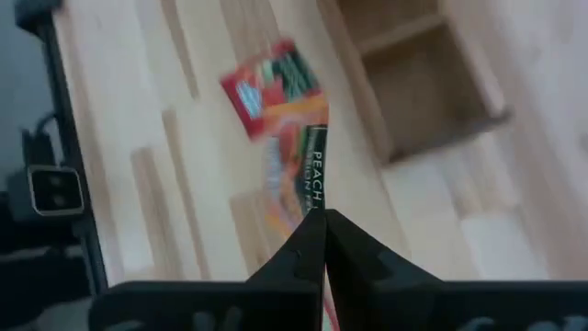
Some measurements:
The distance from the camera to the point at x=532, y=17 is 9 in.
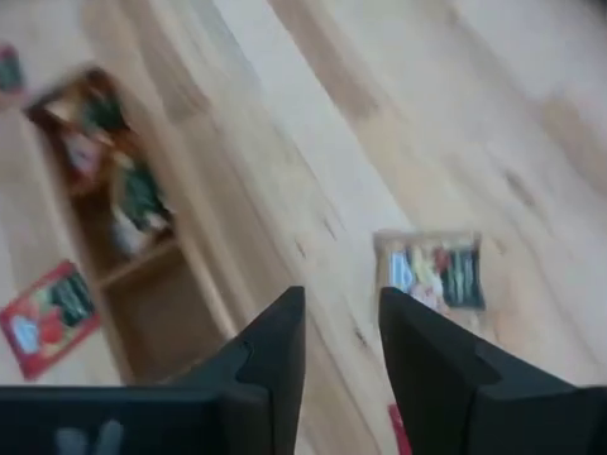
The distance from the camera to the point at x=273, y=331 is 3 in.
